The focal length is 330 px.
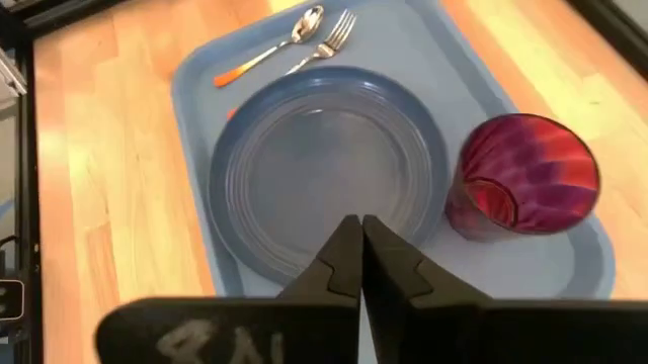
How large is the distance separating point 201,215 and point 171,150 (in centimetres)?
11.5

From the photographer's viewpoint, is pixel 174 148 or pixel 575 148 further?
pixel 174 148

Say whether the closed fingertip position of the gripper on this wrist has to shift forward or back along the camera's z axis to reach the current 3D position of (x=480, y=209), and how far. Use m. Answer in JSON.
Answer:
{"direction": "forward", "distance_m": 0.121}

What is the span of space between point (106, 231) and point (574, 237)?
48.9cm

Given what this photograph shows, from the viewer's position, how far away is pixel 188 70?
0.430 metres

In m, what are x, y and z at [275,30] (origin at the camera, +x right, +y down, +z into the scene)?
(-0.062, -0.203, 0.440)

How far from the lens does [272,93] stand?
1.299 feet

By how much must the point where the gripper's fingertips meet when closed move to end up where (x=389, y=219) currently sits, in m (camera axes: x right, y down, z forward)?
(0.055, 0.018, 0.214)

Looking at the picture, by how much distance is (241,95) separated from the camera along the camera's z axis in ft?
1.387

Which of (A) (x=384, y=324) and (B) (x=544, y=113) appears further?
(B) (x=544, y=113)

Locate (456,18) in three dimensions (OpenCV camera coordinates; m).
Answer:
(0.171, -0.210, 0.420)

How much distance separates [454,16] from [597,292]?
1.132 feet

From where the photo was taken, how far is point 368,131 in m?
0.368

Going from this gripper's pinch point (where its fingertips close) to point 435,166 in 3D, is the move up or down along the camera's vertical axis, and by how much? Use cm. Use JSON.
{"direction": "up", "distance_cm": 3.4}

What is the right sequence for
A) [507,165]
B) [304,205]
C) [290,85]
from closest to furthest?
[507,165] → [304,205] → [290,85]

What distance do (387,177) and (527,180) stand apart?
12.5 centimetres

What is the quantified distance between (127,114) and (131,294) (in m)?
0.240

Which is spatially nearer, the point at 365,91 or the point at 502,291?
the point at 502,291

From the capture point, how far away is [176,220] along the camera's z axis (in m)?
0.372

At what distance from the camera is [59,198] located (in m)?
0.409

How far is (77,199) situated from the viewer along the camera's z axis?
405 millimetres

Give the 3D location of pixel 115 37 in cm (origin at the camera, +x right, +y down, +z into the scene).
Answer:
(-32.0, -22.4, 50.8)

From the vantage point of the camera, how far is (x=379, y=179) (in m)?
0.345

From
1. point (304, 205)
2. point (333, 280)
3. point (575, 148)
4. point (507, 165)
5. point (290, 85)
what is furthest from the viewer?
point (290, 85)

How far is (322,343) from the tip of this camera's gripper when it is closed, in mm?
74

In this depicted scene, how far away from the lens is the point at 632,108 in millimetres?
343

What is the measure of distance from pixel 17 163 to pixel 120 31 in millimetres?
241
